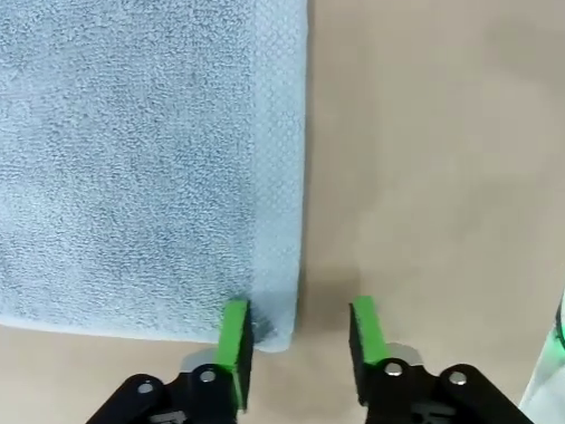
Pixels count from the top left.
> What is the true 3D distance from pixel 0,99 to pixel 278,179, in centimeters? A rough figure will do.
I get 11 centimeters.
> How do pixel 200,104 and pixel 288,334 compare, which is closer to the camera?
Pixel 200,104 is closer to the camera.
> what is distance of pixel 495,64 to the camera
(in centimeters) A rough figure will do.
I'd estimate 13 centimeters.
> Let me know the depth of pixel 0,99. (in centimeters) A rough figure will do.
Close to 13 centimeters.
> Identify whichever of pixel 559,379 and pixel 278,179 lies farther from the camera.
Pixel 559,379 lies farther out.
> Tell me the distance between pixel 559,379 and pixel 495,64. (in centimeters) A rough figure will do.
roughly 38 centimeters
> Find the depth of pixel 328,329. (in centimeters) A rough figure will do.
Its depth is about 16 centimeters.
